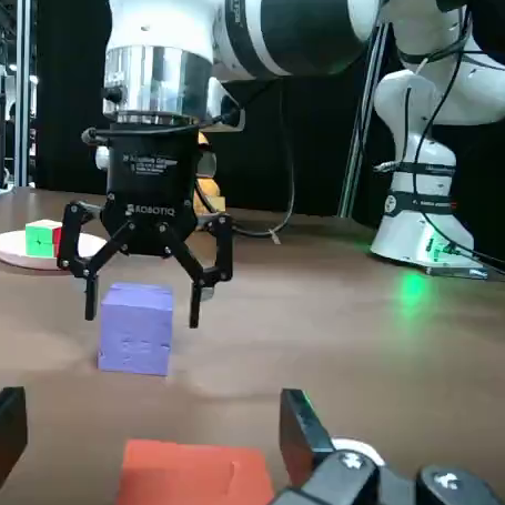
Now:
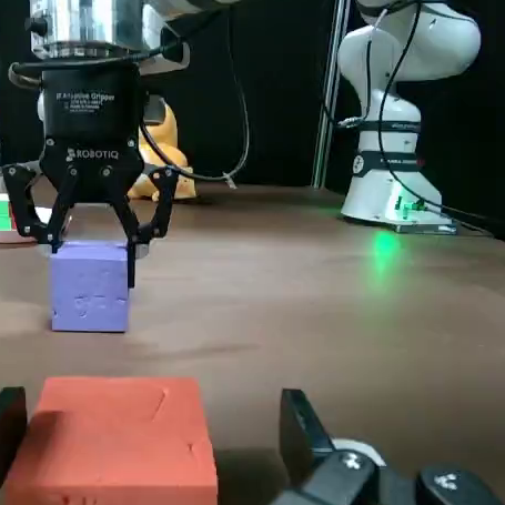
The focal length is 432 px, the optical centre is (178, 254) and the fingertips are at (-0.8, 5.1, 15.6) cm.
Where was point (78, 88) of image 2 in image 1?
[144, 152]
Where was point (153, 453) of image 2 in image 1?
out of view
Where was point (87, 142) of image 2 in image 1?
[146, 200]
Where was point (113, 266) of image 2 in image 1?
[159, 315]
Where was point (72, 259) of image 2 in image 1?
[121, 305]
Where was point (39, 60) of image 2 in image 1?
[109, 123]
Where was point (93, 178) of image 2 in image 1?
[152, 230]
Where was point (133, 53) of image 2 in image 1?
[197, 123]
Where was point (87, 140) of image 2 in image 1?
[147, 198]
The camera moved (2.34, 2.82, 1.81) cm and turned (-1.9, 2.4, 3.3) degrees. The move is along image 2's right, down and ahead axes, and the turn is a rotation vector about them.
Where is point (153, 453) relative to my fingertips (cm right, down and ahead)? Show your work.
Same point in image 1: out of view, so can't triangulate
Depth ≈ 13.8 cm
Right of the camera = (x − centre x) × depth ÷ focal length = (153 − 178) × 13.8 ÷ 432 = -0.8 cm
Down from the camera = (y − centre y) × depth ÷ focal length = (453 − 254) × 13.8 ÷ 432 = 6.4 cm
Offset = (right, down, depth) − fingertips = (-0.8, 6.4, 13.8) − (-0.8, 5.1, 15.6) = (0.0, 1.3, -1.8) cm
Would the fingertips close on that exact spot? maybe
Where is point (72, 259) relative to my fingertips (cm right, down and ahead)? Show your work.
Same point in image 1: (121, 305)
Lens distortion: small
With the camera's turn undone = (121, 305) rotated by (1.9, -2.4, -3.3) degrees = (105, 295)
Parallax in y = 295 − 259 = 36 px
Pixels from centre = 295 − 254 = 41 px
Depth = (focal length × move down − pixels from centre × move ahead) ÷ parallax = (432 × 2.82 − 41 × 1.81) ÷ 36 = (1218.24 − 74.21) ÷ 36 = 1144.03 ÷ 36 = 31.8 cm
Right of the camera = (x − centre x) × depth ÷ focal length = (72 − 178) × 31.8 ÷ 432 = -7.8 cm
Down from the camera = (y − centre y) × depth ÷ focal length = (259 − 254) × 31.8 ÷ 432 = 0.4 cm
Offset = (right, down, depth) − fingertips = (-7.8, 0.4, 31.8) − (-0.8, 5.1, 15.6) = (-7.0, -4.7, 16.2) cm
Would the fingertips close on that exact spot? no
